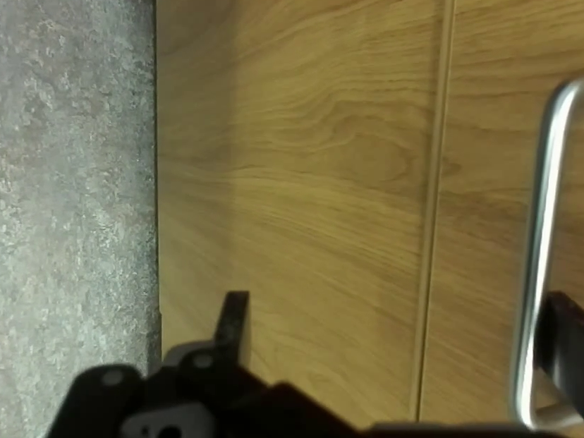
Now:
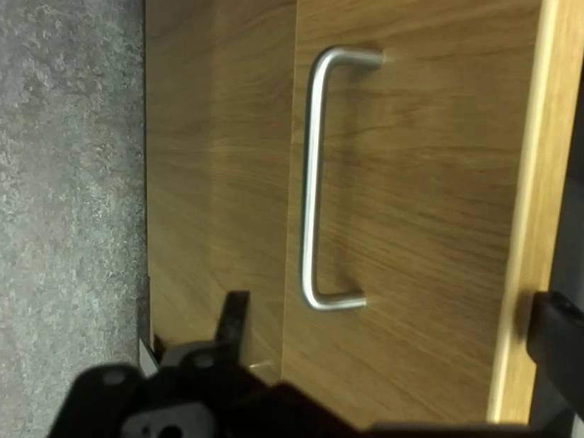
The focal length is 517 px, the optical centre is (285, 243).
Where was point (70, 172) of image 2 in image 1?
[75, 199]
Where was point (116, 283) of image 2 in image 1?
[124, 318]
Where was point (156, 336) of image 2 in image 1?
hidden
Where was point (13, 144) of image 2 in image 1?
[13, 170]
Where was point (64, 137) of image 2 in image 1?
[69, 162]
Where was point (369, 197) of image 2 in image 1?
moved
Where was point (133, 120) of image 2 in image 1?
[143, 142]
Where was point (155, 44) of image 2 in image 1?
[167, 60]
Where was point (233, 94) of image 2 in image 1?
[260, 118]
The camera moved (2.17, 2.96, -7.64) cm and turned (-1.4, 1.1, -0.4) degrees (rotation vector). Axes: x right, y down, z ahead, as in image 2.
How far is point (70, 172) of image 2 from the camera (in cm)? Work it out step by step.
Same point in image 1: (75, 199)
Lens distortion: small
Without the rotation = (75, 199) rotated by (1.4, -1.1, 0.4) degrees = (63, 184)
Parallax in y = 184 - 172 = 12 px
Pixels from centre = 184 - 243 = -59 px
Depth = (focal length * move down - pixels from centre * move ahead) / parallax = (517 * 2.96 - (-59) * (-7.64)) / 12 = (1530.32 - 450.76) / 12 = 1079.56 / 12 = 90.0 cm
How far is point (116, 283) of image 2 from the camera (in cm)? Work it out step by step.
Same point in image 1: (124, 318)
Lens distortion: small
Without the rotation = (124, 318) rotated by (1.4, -1.1, 0.4) degrees = (113, 304)
Parallax in y = 304 - 283 = 21 px
Pixels from centre = 304 - 243 = 61 px
Depth = (focal length * move down - pixels from centre * move ahead) / parallax = (517 * 2.96 - 61 * (-7.64)) / 21 = (1530.32 - (-466.04)) / 21 = 1996.36 / 21 = 95.1 cm
